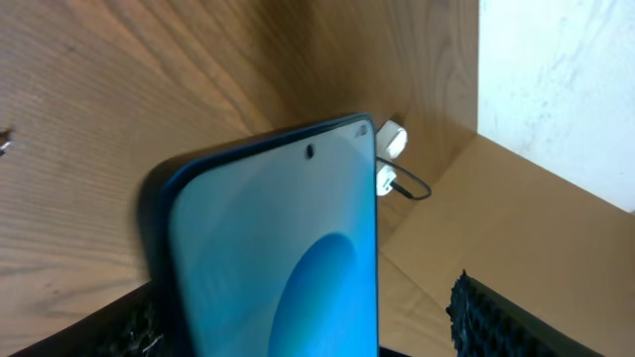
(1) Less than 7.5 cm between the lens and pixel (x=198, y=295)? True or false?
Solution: True
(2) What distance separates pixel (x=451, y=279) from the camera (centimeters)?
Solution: 75.5 cm
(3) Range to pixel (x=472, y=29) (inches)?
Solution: 19.9 in
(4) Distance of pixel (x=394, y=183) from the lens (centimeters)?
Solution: 51.6 cm
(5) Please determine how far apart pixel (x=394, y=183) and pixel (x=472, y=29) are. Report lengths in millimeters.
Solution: 274 mm
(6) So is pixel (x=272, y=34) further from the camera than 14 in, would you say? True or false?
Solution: False
